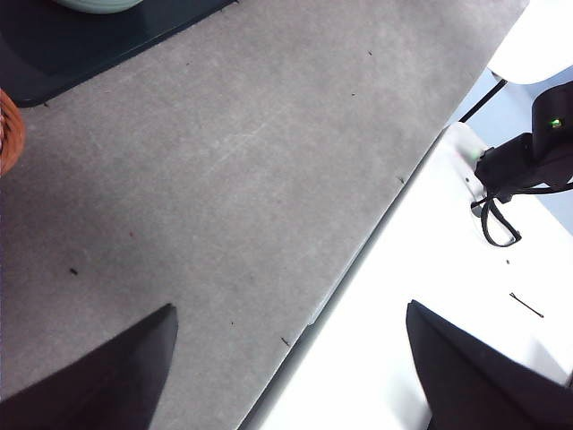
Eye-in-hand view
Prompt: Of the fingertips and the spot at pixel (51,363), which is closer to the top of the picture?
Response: The fingertips.

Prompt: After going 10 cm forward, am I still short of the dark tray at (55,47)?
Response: Yep.

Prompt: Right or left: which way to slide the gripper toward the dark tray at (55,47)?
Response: Left!

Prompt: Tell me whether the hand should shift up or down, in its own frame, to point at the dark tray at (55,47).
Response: Up.

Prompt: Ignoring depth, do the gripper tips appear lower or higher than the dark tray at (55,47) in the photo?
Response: Lower.

